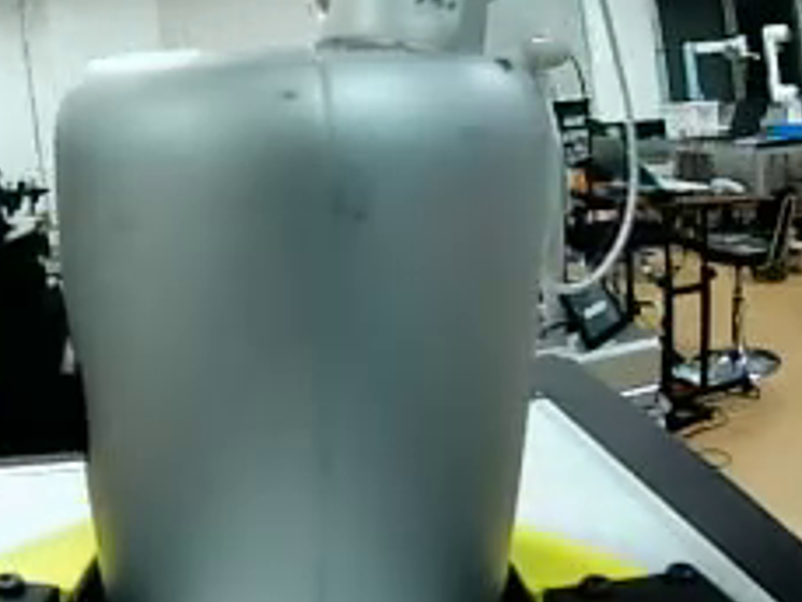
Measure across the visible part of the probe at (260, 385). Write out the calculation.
True span ≈ 5.0 cm
Edges: (90, 400), (529, 363)
Span in pixels = √((529 − 90)² + (400 − 363)²) = 441 px
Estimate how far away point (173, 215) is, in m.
0.071
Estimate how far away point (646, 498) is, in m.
0.454
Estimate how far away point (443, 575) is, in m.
0.081
